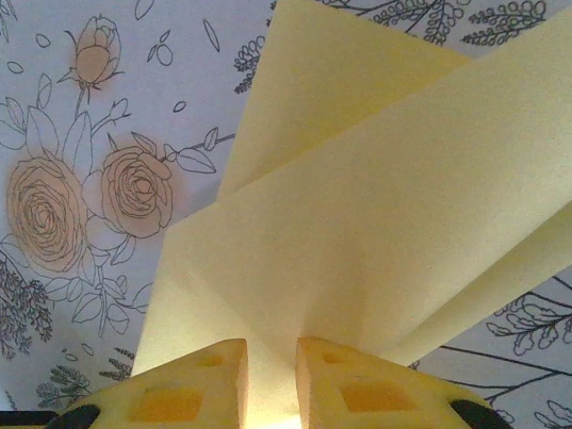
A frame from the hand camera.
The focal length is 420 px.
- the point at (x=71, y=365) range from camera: 0.142 m
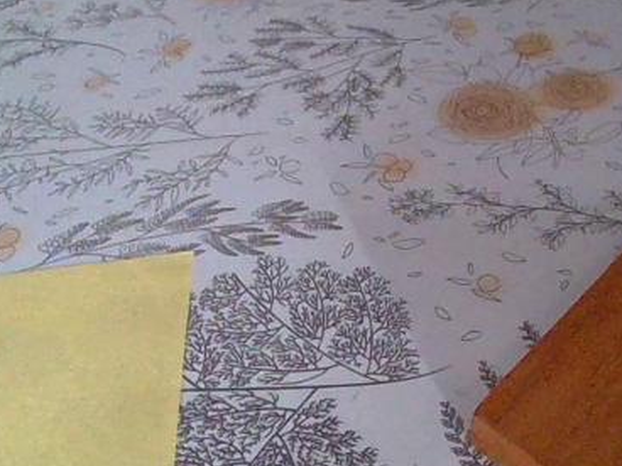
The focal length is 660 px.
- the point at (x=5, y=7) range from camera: 0.387 m
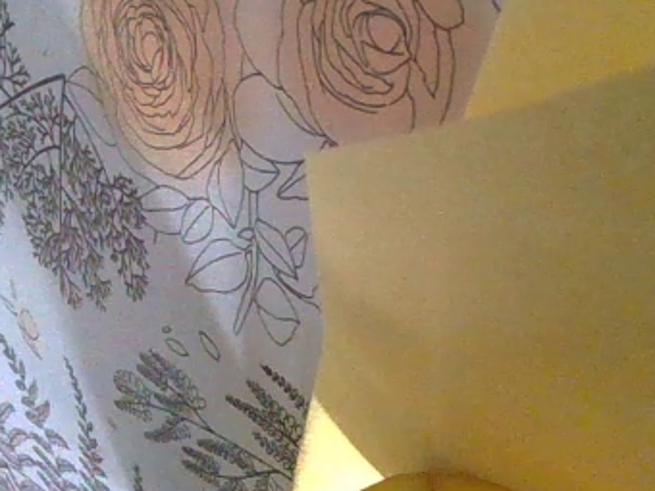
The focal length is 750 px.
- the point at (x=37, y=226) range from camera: 0.159 m
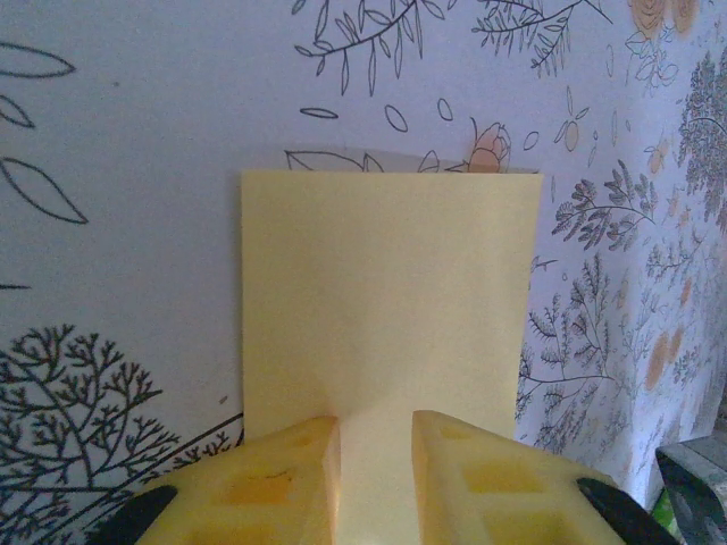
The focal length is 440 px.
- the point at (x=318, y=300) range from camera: 0.085 m
